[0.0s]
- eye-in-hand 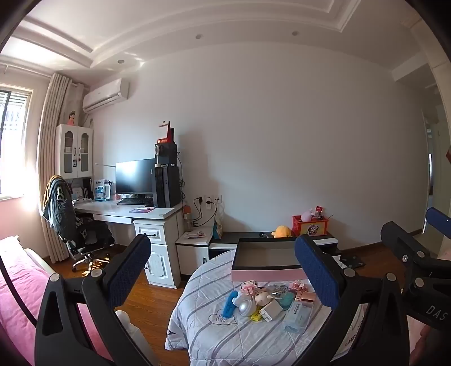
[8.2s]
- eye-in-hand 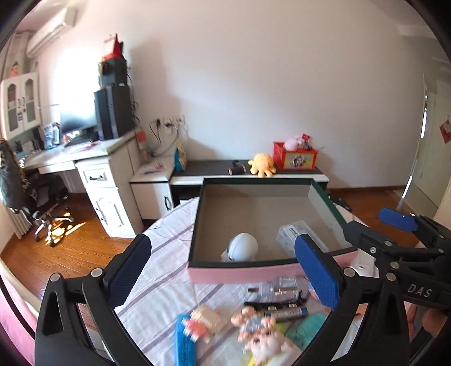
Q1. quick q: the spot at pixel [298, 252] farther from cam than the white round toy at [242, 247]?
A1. no

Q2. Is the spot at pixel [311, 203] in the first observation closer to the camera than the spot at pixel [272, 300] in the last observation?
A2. no

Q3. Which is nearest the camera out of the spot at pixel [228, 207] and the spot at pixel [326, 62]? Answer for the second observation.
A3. spot at pixel [228, 207]

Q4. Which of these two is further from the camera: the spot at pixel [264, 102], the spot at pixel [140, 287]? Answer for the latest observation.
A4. spot at pixel [264, 102]

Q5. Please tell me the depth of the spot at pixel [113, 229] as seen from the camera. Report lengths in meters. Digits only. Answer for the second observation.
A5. 1.1

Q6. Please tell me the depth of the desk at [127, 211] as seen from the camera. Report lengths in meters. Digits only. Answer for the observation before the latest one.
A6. 1.4

